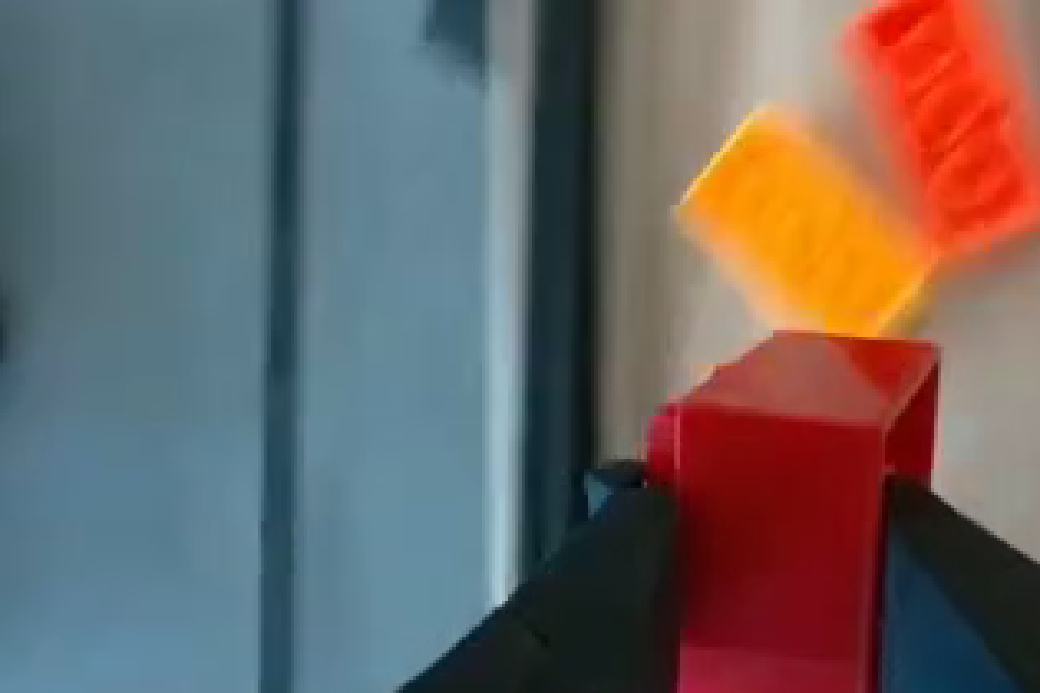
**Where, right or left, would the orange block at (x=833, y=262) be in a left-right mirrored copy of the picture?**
Left

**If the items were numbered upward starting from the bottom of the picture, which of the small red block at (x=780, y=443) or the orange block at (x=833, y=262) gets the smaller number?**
The small red block

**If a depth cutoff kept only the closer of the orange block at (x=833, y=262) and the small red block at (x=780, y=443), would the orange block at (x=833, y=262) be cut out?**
Yes

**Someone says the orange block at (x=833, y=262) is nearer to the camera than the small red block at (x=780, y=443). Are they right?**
No

